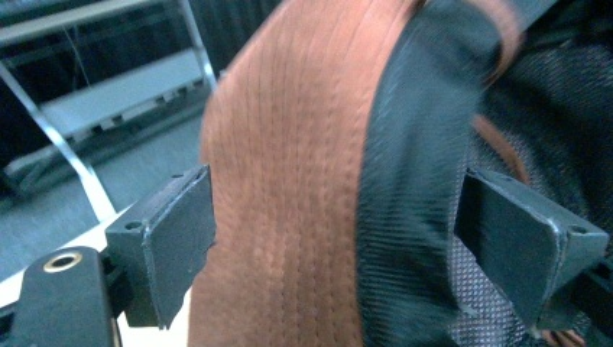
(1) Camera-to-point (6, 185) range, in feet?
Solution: Estimated at 4.2 ft.
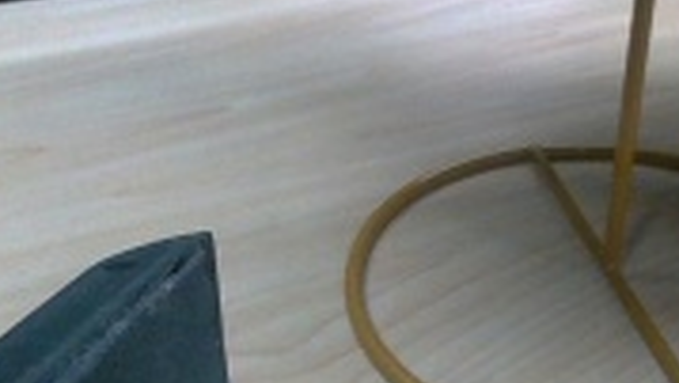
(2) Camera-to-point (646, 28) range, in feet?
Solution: Estimated at 0.7 ft.
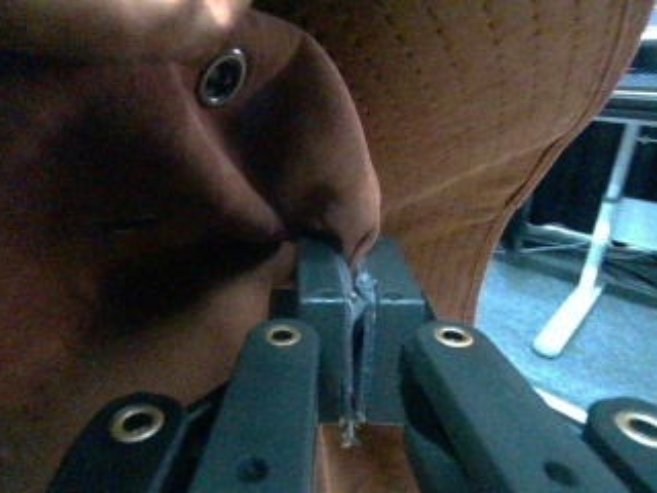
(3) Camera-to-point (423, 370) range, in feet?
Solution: Estimated at 0.2 ft.
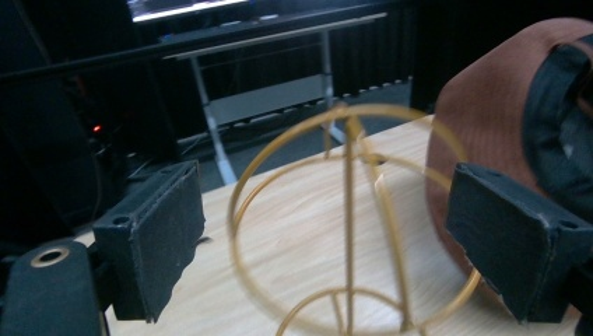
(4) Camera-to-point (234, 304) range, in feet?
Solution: Estimated at 1.2 ft.
